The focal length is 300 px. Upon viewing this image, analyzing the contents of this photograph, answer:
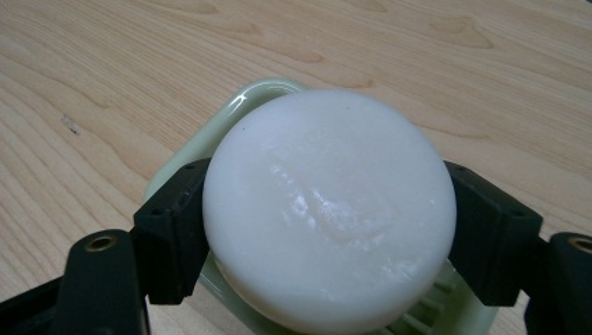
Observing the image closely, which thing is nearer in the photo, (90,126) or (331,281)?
(331,281)

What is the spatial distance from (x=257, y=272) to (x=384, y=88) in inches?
5.30

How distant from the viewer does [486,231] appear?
7.0cm

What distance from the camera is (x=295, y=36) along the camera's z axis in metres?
0.188

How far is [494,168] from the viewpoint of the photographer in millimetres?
145

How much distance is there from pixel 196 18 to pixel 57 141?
0.112 metres

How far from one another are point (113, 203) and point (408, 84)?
0.166 meters

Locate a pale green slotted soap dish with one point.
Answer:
[240, 110]

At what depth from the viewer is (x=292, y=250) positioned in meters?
0.067

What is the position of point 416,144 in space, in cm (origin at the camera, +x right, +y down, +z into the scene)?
(3.1, -0.6, 7.9)

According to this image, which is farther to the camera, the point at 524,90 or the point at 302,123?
the point at 524,90

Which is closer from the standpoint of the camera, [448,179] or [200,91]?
[448,179]

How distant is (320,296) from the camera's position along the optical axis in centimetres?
6.4

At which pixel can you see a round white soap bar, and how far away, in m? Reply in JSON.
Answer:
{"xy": [328, 210], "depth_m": 0.070}

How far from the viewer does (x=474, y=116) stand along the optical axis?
0.517 feet

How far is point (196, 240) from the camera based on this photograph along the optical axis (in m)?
0.075

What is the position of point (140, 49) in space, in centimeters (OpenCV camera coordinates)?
(-9.8, -7.5, 19.1)

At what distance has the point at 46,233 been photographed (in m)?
0.143

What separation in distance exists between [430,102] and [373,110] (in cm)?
9.8
